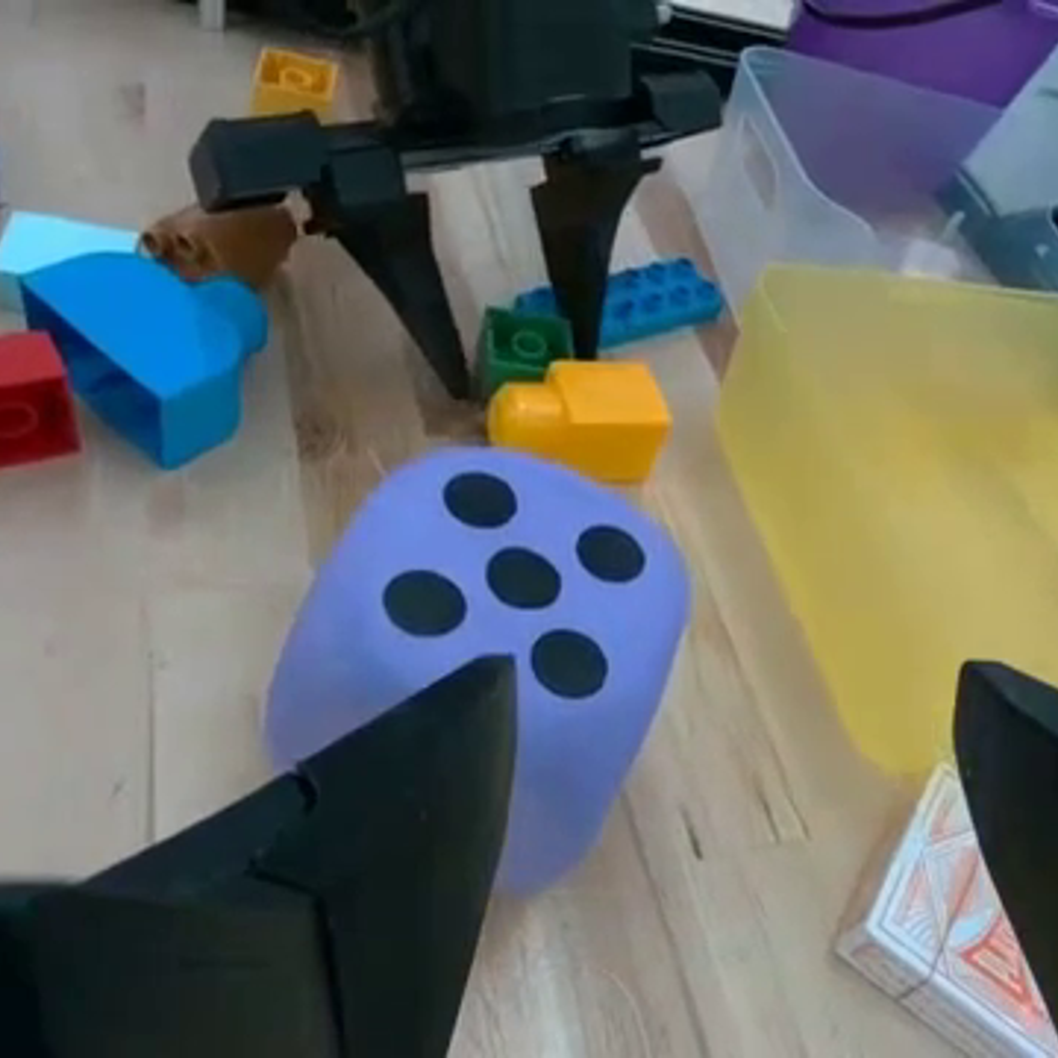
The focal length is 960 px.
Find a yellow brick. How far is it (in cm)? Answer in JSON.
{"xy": [292, 77], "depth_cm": 41.3}
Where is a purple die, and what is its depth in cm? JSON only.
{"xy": [495, 559], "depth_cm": 21.2}
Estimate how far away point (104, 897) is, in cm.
3.9
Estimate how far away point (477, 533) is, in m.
0.21
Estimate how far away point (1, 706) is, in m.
0.23
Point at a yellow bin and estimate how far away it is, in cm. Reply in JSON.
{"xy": [1044, 498], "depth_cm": 43.5}
